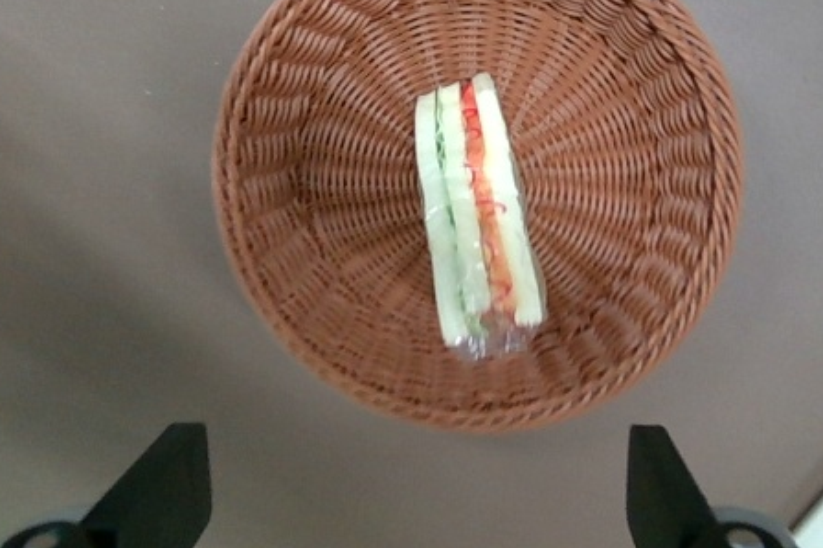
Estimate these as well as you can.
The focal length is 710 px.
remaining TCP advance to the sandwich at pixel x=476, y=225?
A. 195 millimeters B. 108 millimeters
A.
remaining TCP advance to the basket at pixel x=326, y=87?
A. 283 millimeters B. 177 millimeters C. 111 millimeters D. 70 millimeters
A.
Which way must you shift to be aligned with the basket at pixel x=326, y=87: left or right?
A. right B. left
B.
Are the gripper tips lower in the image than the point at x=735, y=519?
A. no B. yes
A.
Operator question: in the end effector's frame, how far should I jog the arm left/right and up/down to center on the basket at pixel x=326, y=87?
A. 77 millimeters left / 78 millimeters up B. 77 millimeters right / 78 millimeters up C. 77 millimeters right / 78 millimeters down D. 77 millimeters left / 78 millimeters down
A.
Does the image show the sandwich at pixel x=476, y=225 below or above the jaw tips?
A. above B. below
A.
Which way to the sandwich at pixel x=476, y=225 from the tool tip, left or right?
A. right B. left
A.
